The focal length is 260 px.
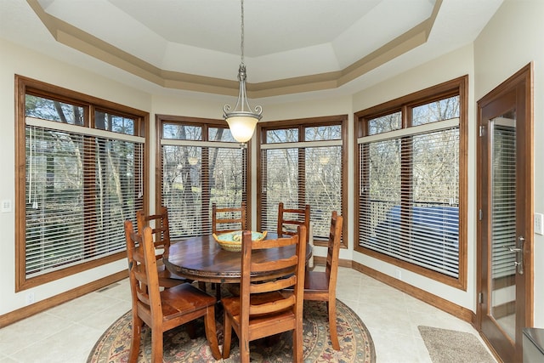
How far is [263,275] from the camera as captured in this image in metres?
1.87

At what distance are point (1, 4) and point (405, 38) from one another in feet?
12.1

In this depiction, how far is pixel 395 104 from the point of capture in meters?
3.41

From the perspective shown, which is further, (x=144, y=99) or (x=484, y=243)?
(x=144, y=99)

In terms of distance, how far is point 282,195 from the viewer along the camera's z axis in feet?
15.1

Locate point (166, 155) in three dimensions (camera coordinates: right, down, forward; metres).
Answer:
(-1.73, -0.43, 4.23)

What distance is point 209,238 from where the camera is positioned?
9.60 ft

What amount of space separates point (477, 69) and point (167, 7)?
326 cm

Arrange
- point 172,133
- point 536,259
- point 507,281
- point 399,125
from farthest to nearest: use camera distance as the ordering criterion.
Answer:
point 172,133 > point 399,125 > point 507,281 > point 536,259

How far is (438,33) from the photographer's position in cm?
244

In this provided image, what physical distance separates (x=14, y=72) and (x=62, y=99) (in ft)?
1.72

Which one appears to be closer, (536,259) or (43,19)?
(536,259)

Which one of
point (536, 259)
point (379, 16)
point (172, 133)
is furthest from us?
point (172, 133)

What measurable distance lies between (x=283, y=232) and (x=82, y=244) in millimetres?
2544

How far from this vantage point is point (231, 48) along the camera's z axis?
12.2 feet

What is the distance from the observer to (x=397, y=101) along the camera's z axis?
338cm

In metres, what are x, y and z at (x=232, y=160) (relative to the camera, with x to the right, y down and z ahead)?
(-0.71, -0.38, 4.63)

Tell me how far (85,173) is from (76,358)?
6.99 ft

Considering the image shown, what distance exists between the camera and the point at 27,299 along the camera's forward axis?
2672mm

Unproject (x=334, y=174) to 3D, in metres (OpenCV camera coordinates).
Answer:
(1.04, -0.11, 4.30)

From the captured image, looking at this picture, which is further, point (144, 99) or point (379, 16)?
point (144, 99)

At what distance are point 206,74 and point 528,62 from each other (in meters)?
3.64

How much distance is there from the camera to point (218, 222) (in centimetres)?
323
